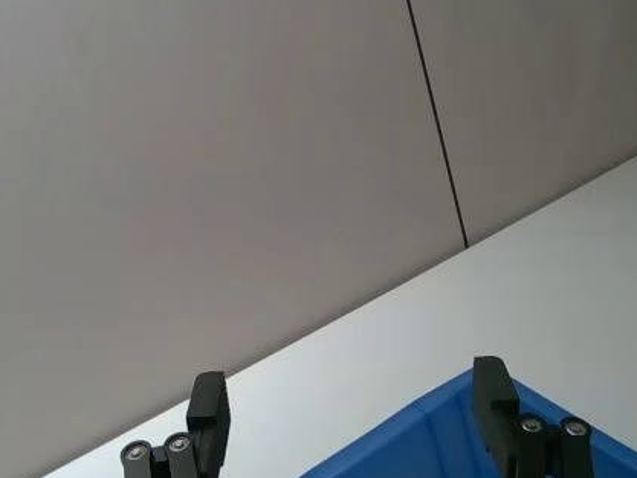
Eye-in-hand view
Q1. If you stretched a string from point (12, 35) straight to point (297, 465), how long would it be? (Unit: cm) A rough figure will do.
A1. about 37 cm

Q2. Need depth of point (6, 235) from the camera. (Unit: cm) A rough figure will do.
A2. about 46 cm

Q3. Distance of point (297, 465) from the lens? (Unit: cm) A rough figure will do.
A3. about 44 cm

